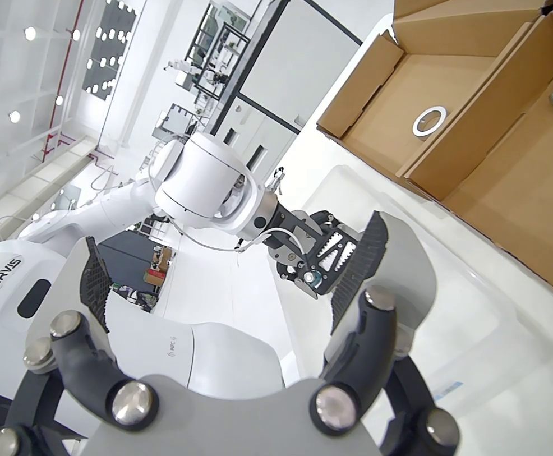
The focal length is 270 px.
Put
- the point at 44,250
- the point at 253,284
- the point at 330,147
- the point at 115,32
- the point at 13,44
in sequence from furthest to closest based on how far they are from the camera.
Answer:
1. the point at 115,32
2. the point at 13,44
3. the point at 253,284
4. the point at 330,147
5. the point at 44,250

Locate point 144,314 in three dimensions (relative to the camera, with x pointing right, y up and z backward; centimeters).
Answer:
(-24.7, -16.2, -47.0)

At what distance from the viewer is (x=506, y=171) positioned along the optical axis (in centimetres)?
31.2

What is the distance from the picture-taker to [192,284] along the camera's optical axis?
3789mm

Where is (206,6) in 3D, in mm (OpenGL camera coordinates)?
(-1405, 4460, -5004)

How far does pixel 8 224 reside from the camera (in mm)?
4533

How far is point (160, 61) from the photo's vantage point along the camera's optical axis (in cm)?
524.8

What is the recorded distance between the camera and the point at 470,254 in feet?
1.023

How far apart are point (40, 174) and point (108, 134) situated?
1.700 m

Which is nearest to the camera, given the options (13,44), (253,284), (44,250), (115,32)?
(44,250)

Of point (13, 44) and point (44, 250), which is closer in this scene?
point (44, 250)

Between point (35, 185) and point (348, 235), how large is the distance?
7.055 metres

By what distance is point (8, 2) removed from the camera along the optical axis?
315.5cm

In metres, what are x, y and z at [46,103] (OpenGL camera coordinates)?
(-4.806, 2.620, -4.820)

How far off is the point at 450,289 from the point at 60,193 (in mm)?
7140

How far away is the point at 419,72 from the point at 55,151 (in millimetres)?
7414

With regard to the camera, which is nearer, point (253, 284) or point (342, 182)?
point (342, 182)

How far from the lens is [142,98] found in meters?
5.445

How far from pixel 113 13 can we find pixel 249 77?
20.590 ft

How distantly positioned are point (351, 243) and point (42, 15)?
21.565 feet

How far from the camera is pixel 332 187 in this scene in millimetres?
427

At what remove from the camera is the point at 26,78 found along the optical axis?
4.108 meters
